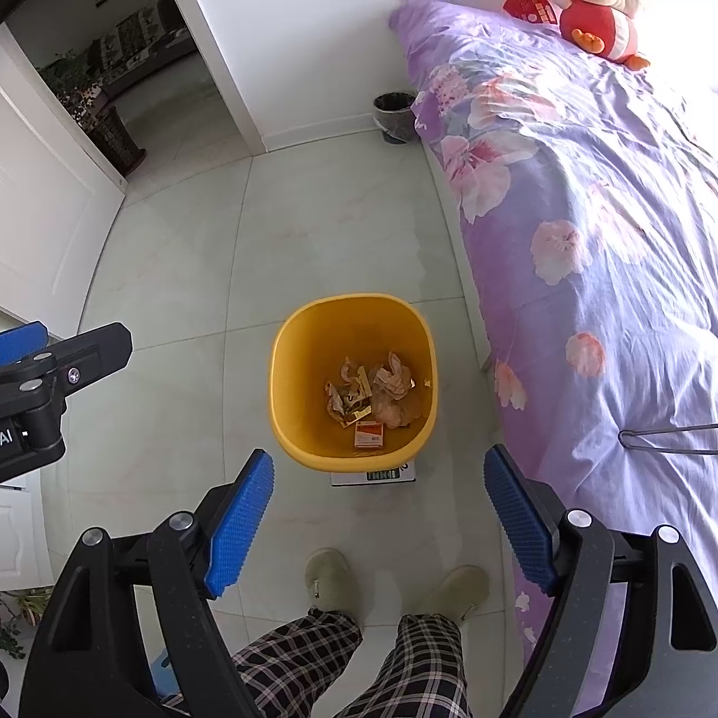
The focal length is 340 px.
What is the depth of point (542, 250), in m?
0.333
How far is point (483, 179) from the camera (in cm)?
40.3
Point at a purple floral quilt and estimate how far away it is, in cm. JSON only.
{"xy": [635, 243], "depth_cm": 30.7}
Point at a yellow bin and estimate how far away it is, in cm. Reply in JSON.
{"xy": [362, 327], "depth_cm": 52.2}
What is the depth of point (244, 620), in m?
0.647
